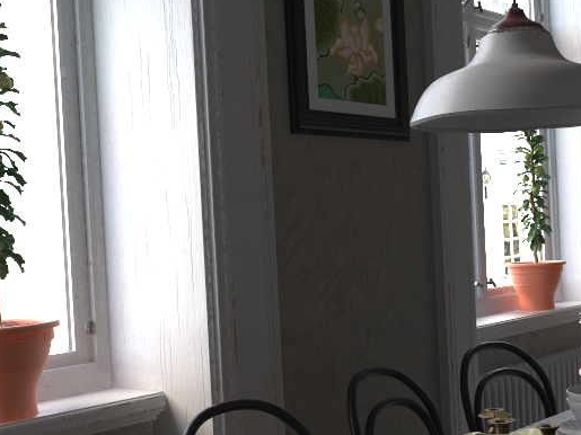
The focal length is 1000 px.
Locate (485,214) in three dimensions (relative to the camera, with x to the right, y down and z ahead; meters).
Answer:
(2.13, -0.03, 10.78)

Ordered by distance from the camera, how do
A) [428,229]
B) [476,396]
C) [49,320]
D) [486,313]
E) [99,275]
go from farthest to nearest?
[486,313] → [428,229] → [476,396] → [99,275] → [49,320]

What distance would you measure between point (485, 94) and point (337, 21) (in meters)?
1.32

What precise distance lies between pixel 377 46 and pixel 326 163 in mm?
426

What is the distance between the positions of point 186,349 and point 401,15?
122 centimetres

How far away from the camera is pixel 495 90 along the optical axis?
153 centimetres

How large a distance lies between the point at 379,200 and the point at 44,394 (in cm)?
106

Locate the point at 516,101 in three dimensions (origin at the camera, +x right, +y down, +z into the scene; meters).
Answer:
(0.35, -0.18, 1.51)

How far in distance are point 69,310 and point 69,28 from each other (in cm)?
71

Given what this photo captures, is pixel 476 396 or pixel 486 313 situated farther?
pixel 486 313

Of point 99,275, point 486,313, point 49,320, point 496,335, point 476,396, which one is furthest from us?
point 486,313

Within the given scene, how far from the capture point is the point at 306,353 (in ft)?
8.69

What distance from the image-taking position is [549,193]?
177 inches

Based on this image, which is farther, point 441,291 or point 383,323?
point 441,291

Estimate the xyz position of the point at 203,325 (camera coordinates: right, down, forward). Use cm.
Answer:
(-20, 26, 241)

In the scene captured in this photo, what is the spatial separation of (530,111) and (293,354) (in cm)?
128

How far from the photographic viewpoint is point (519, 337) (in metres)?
3.90

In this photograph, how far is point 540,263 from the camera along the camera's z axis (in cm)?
401

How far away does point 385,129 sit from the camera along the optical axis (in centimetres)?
292

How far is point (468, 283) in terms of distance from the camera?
10.5 feet

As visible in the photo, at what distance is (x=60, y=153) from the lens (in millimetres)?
2644

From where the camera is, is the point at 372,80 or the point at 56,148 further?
the point at 372,80

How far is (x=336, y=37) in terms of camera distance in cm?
279
